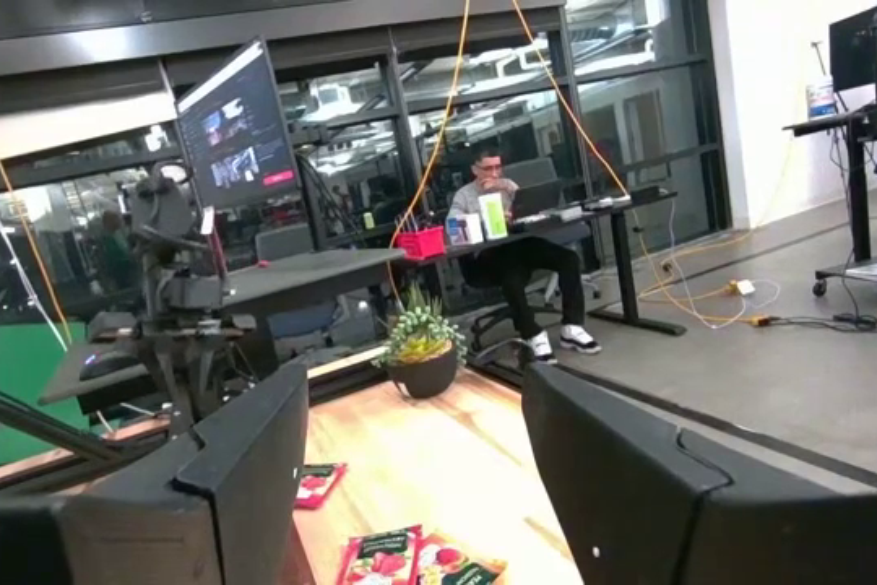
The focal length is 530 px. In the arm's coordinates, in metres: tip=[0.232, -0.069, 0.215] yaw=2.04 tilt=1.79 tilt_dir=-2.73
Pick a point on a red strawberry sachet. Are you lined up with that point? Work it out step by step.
Red strawberry sachet: pixel (377, 563)
Where the gripper would land, going straight down: below the image
Gap right in the image ≈ -0.060 m
Gap up in the image ≈ 0.258 m
Image right, in the arm's axes = (cos(yaw), sin(yaw)) = (cos(2.04), sin(2.04)) = (-0.452, 0.892)
Image up, in the arm's axes = (-sin(yaw), cos(yaw)) = (-0.892, -0.452)
Move = gap right * image right + gap up * image up = -0.060 * (-0.452, 0.892) + 0.258 * (-0.892, -0.452) = (-0.203, -0.170) m
New position = tip + move = (0.232, -0.069) + (-0.203, -0.170) = (0.029, -0.239) m
Distance to move = sqrt((-0.203)^2 + (-0.170)^2) = 0.265 m
Lined up (within 0.02 m)? 0.265 >= 0.02, so no
